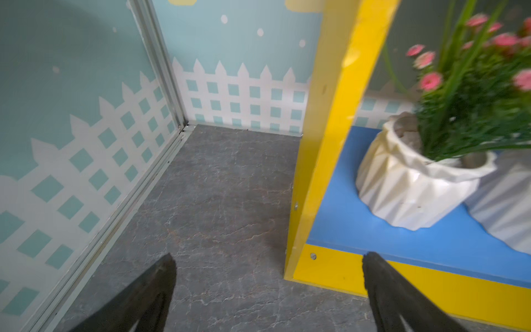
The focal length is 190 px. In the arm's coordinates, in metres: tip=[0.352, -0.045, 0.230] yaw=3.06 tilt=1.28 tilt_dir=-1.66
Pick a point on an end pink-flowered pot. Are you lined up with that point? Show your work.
End pink-flowered pot: at (414, 184)
Spot straight below the gripper: (261, 329)
Offset right in the picture ≈ 0.128 m
Offset up in the picture ≈ 0.069 m
Picture right, in the arm's axes = (cos(yaw), sin(yaw)) = (cos(3.06), sin(3.06)) = (-0.997, 0.082)
Picture up, in the arm's axes = (-sin(yaw), cos(yaw)) = (-0.082, -0.997)
Move = offset right × picture right + offset up × picture up = 0.128 × (-0.997, 0.082) + 0.069 × (-0.082, -0.997) = (-0.133, -0.058) m
Goal = tip + move = (0.352, -0.045) + (-0.133, -0.058) = (0.219, -0.103) m
Distance to move = √((-0.133)² + (-0.058)²) = 0.145 m
Lined up (within 0.02 m)? 0.145 ≥ 0.02, so no
